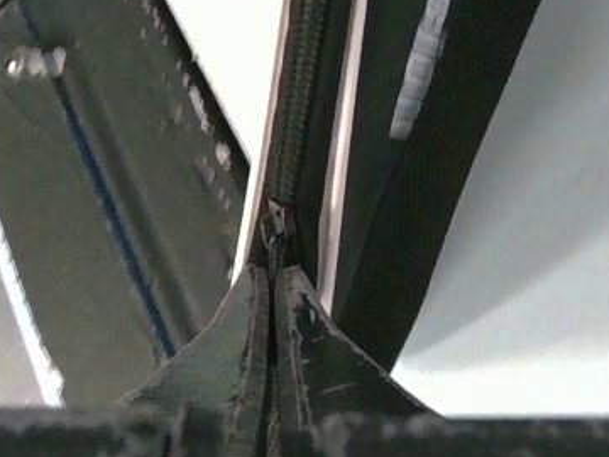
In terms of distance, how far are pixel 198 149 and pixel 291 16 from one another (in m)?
0.159

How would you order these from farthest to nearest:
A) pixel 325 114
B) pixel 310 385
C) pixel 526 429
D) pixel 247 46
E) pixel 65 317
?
pixel 65 317 → pixel 247 46 → pixel 325 114 → pixel 310 385 → pixel 526 429

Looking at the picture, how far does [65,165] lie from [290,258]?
0.688ft

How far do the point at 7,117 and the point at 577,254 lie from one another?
258mm

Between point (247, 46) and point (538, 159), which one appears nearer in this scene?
point (538, 159)

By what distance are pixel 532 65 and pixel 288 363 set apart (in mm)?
171

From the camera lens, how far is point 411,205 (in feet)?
0.763

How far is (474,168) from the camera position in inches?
9.40

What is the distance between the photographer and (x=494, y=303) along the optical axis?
0.765 feet

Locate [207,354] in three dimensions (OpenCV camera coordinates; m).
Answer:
(-0.013, 0.017, 0.097)

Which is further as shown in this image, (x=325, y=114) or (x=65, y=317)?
(x=65, y=317)

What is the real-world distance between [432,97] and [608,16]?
5.8 cm

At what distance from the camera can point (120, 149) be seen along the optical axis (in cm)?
30.7

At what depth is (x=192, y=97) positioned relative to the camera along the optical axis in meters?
0.292

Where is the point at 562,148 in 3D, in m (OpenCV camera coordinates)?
(0.079, -0.025, 0.227)

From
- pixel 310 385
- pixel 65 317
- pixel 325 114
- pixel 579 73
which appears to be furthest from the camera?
pixel 65 317

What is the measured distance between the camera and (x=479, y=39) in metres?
0.233

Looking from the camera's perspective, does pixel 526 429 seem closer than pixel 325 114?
Yes

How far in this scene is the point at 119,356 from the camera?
0.297 metres

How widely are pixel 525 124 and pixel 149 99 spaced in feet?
0.504

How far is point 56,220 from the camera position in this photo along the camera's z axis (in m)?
0.319

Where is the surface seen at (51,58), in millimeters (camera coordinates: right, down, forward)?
(-117, -79, 329)

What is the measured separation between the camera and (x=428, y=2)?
19.2cm
